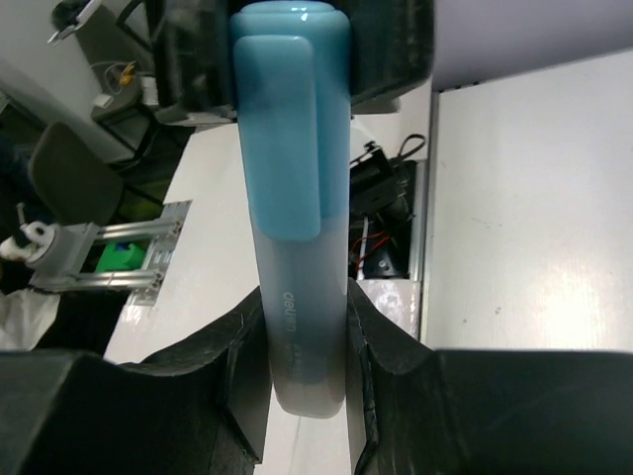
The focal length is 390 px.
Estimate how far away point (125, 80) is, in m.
2.40
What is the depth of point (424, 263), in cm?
53.8
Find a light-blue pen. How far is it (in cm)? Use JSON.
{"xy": [291, 45], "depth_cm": 6.8}
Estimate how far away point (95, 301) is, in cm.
88.7
